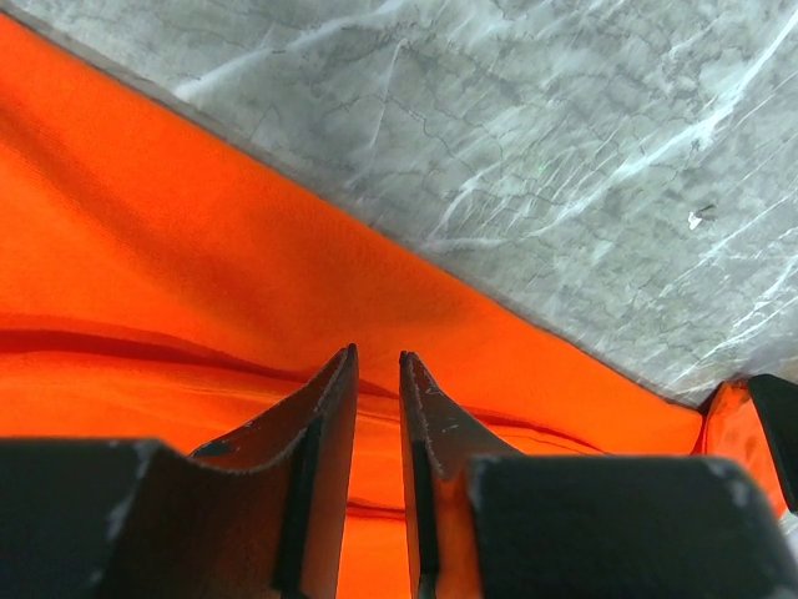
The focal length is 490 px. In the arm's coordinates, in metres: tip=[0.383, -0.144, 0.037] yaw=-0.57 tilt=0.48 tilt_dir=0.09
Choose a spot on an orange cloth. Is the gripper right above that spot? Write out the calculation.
Orange cloth: at (181, 286)
Where the gripper would land: (356, 321)
Gap right in the image: about -0.051 m
Gap up in the image: about 0.026 m
Image right, in the arm's axes = (cos(yaw), sin(yaw)) = (cos(-0.57), sin(-0.57)) = (0.842, -0.540)
Image up, in the arm's axes = (-sin(yaw), cos(yaw)) = (0.540, 0.842)
Move = gap right * image right + gap up * image up = -0.051 * (0.842, -0.540) + 0.026 * (0.540, 0.842) = (-0.029, 0.049) m
New position = tip + move = (0.383, -0.144) + (-0.029, 0.049) = (0.354, -0.095) m
Length of the move = sqrt((-0.029)^2 + 0.049^2) = 0.057 m
Lined up (within 0.02 m)? 0.057 >= 0.02, so no
